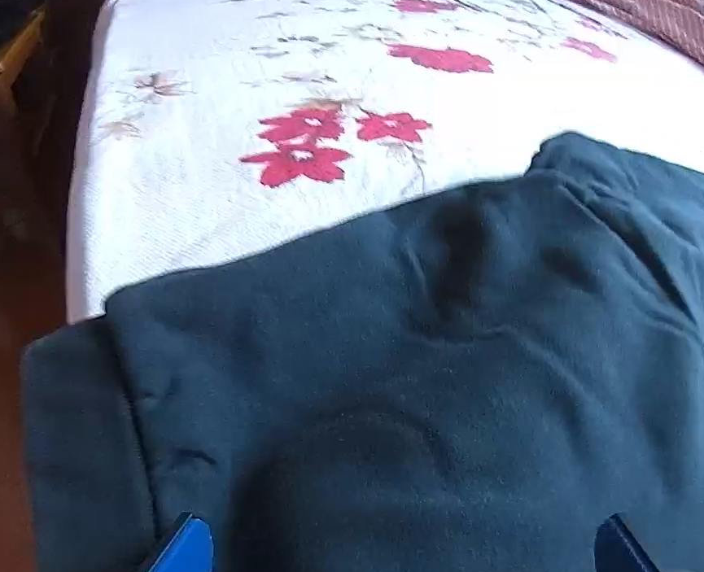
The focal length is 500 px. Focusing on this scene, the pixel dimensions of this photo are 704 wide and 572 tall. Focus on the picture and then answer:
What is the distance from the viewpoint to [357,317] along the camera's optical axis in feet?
0.558

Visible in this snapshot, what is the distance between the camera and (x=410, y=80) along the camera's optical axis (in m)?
0.384

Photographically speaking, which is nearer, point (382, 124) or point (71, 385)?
point (71, 385)

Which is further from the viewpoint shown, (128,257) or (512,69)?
(512,69)

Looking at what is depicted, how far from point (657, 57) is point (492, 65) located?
1.543 feet

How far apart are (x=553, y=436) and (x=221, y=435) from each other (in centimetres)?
9.5

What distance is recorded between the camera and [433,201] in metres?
0.213

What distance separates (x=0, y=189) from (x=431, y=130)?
75.4 centimetres

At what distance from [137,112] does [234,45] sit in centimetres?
15.3

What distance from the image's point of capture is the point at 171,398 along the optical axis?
0.433ft

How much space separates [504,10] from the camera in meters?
0.674

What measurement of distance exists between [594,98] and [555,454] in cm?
42.8

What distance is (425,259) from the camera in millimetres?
193

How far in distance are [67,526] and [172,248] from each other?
140mm

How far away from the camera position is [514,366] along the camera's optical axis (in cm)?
14.6

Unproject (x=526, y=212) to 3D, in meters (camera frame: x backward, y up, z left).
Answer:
(-0.204, 0.033, -0.073)

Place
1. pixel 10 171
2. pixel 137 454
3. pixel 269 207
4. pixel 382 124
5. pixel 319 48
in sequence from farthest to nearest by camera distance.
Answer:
pixel 10 171 > pixel 319 48 > pixel 382 124 > pixel 269 207 > pixel 137 454

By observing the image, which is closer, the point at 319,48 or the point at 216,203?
the point at 216,203

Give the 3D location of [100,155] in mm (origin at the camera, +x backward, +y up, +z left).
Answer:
(-278, 87, 155)

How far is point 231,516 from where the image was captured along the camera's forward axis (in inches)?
4.49

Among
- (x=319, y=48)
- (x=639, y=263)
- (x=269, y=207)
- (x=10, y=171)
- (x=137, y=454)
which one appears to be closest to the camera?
(x=137, y=454)

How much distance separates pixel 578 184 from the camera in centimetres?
22.2

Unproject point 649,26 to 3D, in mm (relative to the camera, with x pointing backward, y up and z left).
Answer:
(-809, 580, -581)
